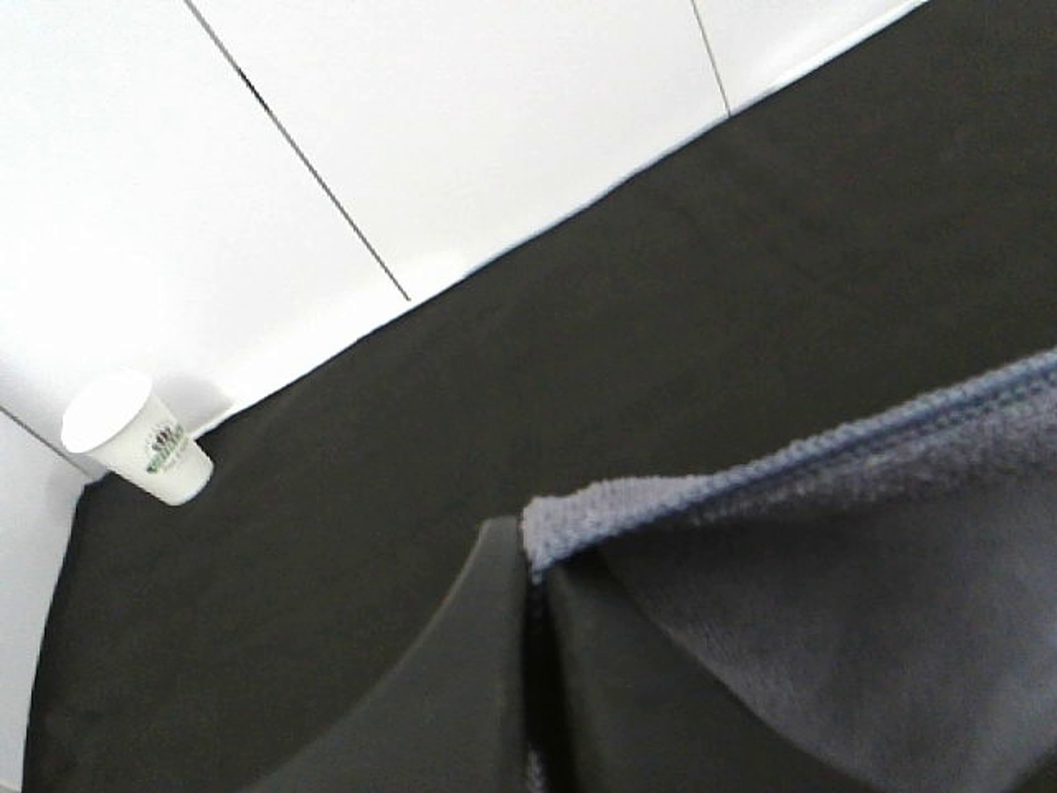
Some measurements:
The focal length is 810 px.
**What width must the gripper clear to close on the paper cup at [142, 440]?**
8.2 centimeters

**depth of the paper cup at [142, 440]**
75.3 centimeters

